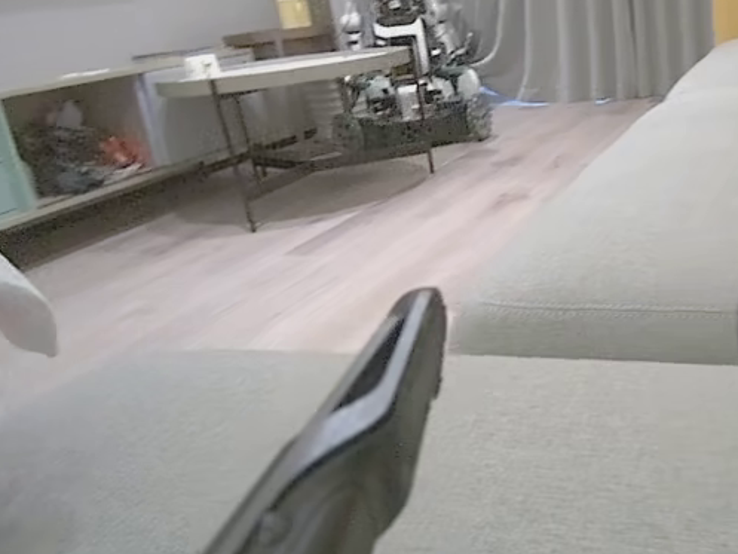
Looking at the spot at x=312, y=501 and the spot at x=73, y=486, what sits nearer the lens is the spot at x=312, y=501.
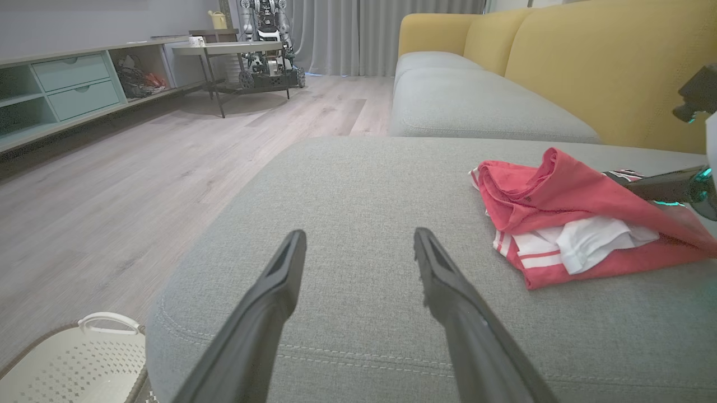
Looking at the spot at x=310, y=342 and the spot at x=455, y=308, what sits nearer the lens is the spot at x=455, y=308.
